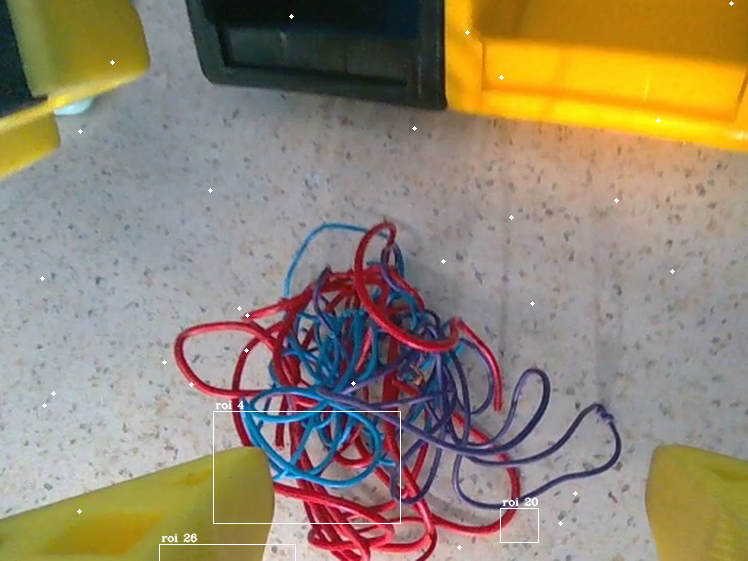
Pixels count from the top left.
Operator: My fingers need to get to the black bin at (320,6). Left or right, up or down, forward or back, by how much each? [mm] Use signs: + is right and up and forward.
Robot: [-70, +62, +255]
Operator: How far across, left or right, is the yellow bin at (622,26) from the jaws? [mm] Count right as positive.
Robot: +73
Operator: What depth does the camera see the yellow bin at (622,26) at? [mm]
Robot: 247
